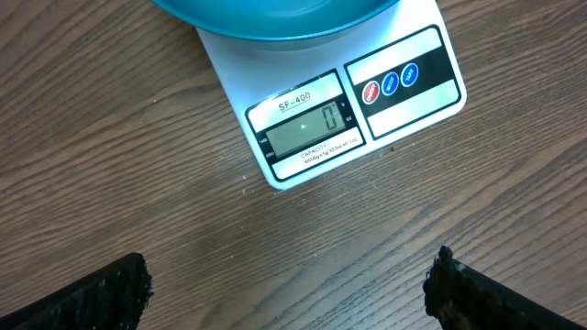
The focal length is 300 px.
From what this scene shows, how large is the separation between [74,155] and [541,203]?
0.357 metres

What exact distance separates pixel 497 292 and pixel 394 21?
0.179 metres

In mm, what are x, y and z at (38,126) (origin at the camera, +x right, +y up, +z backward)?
(-193, 29, -222)

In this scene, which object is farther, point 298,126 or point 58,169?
point 58,169

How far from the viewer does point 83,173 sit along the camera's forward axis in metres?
0.224

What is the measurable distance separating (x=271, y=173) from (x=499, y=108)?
17.7 centimetres

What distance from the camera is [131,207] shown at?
8.88 inches

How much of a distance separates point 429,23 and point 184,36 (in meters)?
0.172

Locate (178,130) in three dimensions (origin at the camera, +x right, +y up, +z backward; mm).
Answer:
(-87, 26, -222)

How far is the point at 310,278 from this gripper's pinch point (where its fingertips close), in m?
0.144

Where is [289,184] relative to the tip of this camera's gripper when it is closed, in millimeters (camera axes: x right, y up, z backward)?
(-3, 20, -115)

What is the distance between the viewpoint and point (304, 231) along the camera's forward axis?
0.744 ft

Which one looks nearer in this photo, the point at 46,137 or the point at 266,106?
the point at 266,106

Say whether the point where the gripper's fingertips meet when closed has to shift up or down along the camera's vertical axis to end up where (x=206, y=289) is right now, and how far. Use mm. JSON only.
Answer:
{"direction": "down", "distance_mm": 62}

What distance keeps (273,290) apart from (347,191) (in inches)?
3.74

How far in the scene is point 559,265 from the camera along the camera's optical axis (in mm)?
228

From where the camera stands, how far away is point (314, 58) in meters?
0.197

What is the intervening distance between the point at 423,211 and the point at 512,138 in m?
0.086

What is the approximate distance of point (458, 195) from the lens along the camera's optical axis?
225mm

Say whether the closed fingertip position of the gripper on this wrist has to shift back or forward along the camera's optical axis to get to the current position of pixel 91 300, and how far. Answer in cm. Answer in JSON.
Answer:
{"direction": "back", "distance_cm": 2.5}

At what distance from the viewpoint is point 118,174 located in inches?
8.82

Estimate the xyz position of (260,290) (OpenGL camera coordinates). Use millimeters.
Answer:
(-26, -96, -229)

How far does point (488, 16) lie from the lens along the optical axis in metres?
0.217

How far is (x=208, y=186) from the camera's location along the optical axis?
8.84 inches

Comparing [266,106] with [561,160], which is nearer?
[266,106]
